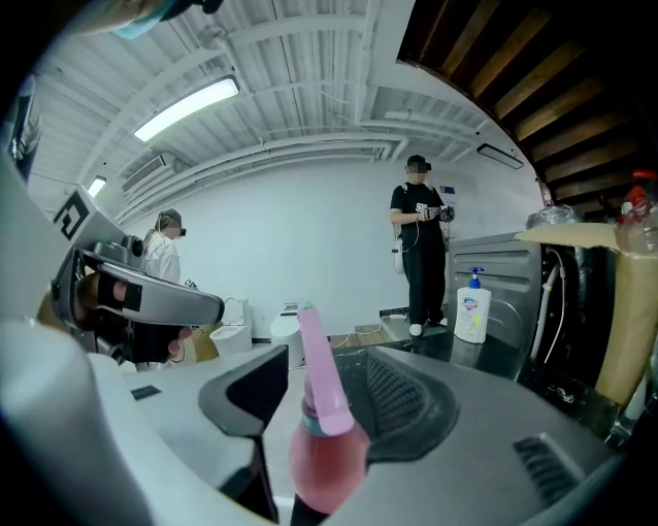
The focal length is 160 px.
Question: Any person in view?
Answer: Yes

Question: Is the separation between pixel <268, 209> and the camera under 1 m?
Answer: No

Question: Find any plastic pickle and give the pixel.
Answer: I can't find the plastic pickle in this picture.

